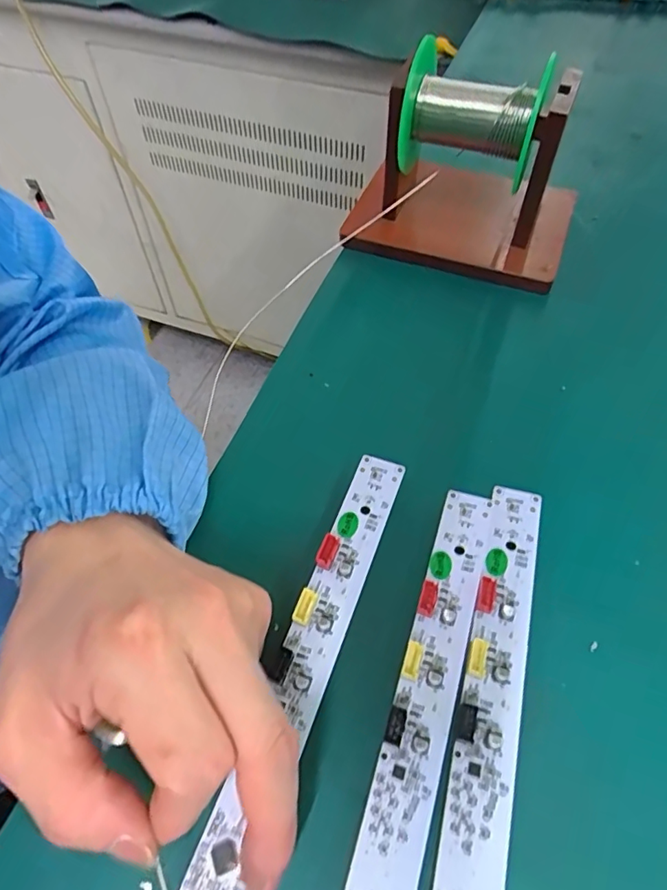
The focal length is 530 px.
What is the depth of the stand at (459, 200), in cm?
33.4
